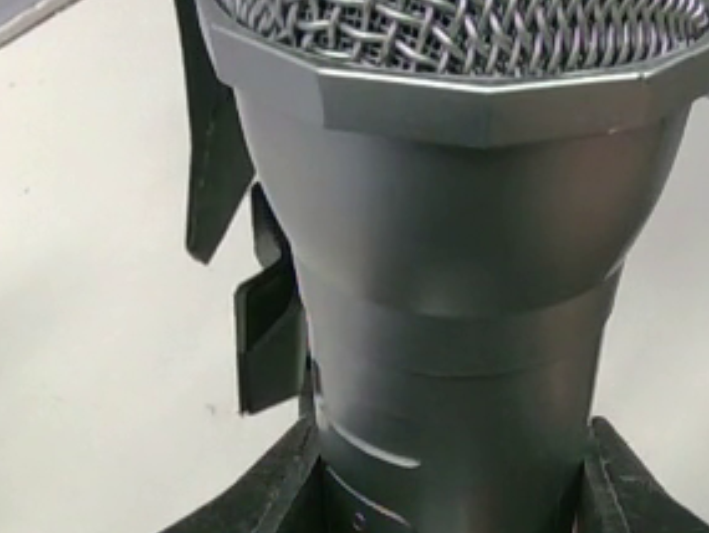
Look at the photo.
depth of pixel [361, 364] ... 11cm
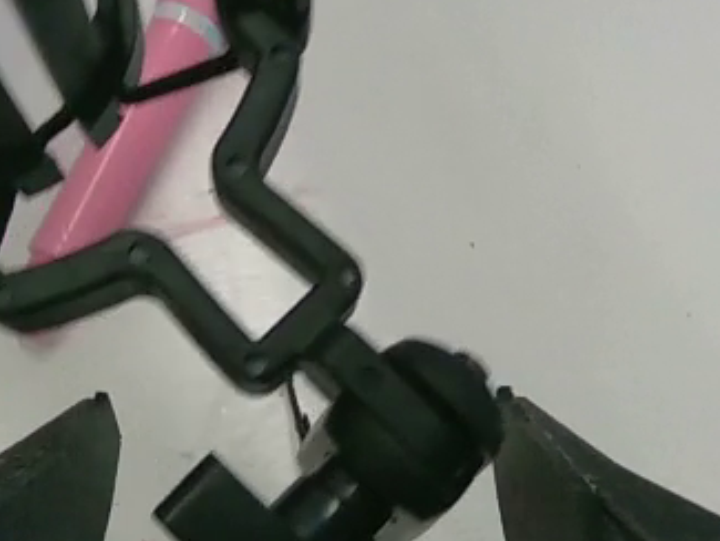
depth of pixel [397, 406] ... 9cm
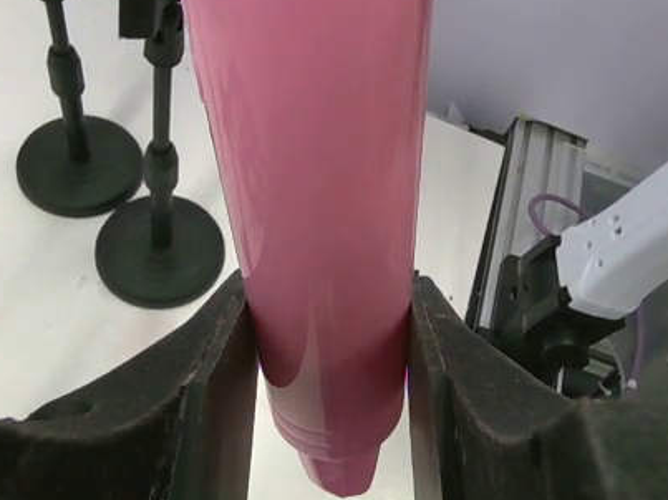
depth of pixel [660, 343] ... 65cm
